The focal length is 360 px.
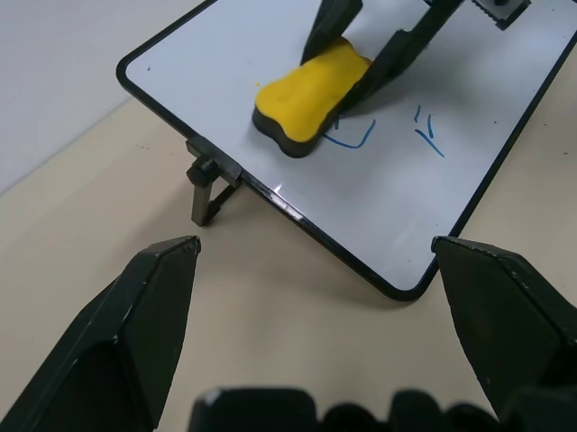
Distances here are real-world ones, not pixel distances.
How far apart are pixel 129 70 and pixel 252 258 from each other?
12.2 cm

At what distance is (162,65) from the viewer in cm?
18.9

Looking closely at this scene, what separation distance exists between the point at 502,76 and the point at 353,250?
158mm

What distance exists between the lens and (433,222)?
0.179 m

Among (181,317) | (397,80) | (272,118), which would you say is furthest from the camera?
(397,80)

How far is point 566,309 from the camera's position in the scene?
0.204 feet

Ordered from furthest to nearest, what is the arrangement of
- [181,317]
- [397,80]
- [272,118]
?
1. [397,80]
2. [272,118]
3. [181,317]

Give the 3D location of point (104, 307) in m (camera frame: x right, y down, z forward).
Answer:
(-0.033, 0.016, 0.063)

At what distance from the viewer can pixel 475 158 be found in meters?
0.197

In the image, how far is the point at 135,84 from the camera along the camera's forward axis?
182 millimetres

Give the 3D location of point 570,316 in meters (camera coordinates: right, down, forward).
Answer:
(0.049, 0.017, 0.061)

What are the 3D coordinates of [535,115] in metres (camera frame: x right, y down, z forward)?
(0.151, -0.063, 0.214)

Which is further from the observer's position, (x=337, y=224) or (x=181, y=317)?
(x=337, y=224)

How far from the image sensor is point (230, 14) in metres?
0.210

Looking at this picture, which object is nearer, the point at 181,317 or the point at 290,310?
the point at 181,317

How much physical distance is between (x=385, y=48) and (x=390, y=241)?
0.315ft

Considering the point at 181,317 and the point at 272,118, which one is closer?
the point at 181,317

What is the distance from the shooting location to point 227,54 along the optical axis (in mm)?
199

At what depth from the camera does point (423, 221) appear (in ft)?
0.586

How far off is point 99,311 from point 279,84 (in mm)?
144

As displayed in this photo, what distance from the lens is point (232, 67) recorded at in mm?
196

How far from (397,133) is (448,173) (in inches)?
1.38

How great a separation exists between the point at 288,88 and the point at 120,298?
139mm
